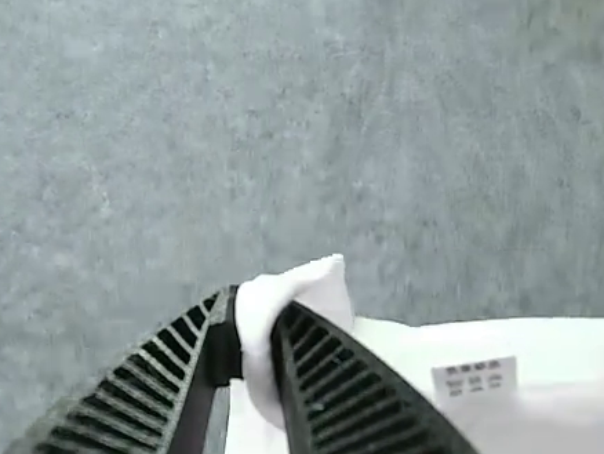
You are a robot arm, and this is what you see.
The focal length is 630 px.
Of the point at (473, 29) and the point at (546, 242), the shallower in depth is the point at (546, 242).
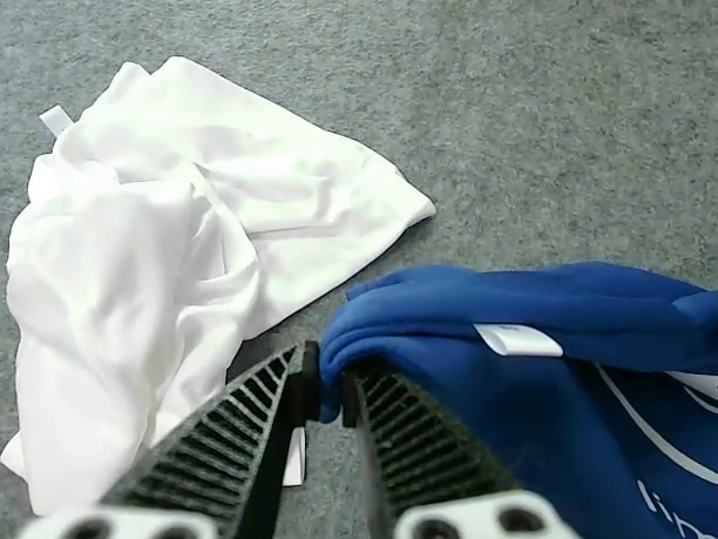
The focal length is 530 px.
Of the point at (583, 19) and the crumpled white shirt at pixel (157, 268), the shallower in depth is the crumpled white shirt at pixel (157, 268).
